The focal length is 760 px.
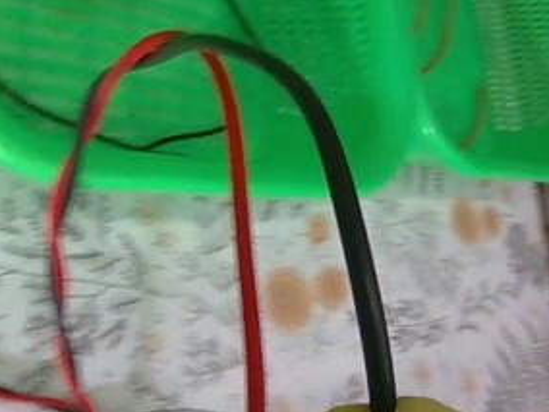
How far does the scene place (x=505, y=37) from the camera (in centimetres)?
65.1

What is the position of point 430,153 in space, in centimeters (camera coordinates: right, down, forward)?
(9.3, -3.1, 44.4)

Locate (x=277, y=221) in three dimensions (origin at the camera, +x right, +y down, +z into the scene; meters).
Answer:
(0.003, 0.009, 0.469)

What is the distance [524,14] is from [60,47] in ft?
1.39

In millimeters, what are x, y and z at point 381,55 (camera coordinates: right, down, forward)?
(61, -86, 423)

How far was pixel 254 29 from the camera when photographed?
0.47m

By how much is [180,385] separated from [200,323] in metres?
0.03

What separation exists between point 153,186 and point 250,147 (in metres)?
0.17

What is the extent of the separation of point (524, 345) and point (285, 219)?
288 millimetres

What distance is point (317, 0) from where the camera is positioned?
45.2 centimetres

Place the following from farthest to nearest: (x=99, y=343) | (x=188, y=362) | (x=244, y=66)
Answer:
(x=244, y=66) > (x=188, y=362) > (x=99, y=343)

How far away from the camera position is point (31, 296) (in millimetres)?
358

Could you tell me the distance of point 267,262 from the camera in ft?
1.50

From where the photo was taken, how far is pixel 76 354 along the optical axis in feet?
1.20

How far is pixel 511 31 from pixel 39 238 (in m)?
0.46

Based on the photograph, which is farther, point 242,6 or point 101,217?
point 242,6

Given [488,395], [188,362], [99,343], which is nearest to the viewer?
[99,343]

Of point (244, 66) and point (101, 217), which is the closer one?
point (101, 217)

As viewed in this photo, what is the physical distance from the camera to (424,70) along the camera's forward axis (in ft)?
1.98

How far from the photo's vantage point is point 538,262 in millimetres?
683

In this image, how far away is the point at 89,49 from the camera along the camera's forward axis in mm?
400

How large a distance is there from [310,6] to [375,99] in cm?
7.9

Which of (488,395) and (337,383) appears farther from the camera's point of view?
(488,395)
